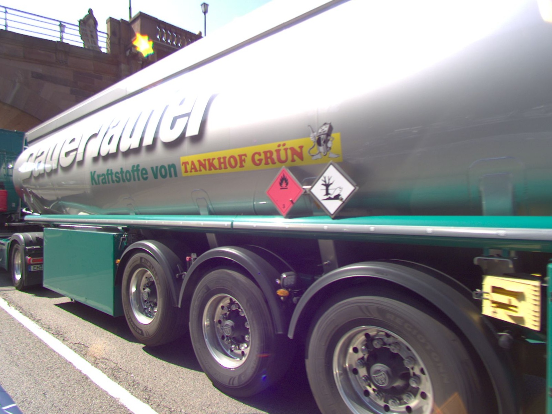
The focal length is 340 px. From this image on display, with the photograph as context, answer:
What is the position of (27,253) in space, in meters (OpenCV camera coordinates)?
(-4.56, 0.83, 6.05)

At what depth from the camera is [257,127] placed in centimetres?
272

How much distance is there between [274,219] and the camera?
2.49 metres

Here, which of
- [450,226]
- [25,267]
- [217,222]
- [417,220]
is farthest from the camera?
[25,267]

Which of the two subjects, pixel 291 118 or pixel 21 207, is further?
pixel 21 207

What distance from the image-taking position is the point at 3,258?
729cm

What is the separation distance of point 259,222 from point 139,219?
171 cm

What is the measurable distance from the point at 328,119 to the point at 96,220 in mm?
3584

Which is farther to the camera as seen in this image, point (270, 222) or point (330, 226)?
point (270, 222)

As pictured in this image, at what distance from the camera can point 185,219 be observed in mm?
3135

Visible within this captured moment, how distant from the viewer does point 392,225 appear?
1.96 meters

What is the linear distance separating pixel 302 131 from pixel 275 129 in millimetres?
243

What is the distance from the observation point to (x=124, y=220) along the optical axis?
3928 millimetres

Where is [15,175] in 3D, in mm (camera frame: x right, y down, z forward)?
(-5926, -703, 7475)

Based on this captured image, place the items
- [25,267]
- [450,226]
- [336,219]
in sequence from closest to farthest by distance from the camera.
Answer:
1. [450,226]
2. [336,219]
3. [25,267]

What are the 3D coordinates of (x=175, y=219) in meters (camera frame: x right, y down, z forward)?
(-0.99, 0.12, 3.33)

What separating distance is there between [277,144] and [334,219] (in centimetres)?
77

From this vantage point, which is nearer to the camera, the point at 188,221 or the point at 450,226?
the point at 450,226

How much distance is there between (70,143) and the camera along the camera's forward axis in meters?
5.20

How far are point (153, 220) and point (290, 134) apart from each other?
5.86ft

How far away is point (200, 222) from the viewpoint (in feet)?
9.72

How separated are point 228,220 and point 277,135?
0.77m

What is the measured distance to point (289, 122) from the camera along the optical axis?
251cm
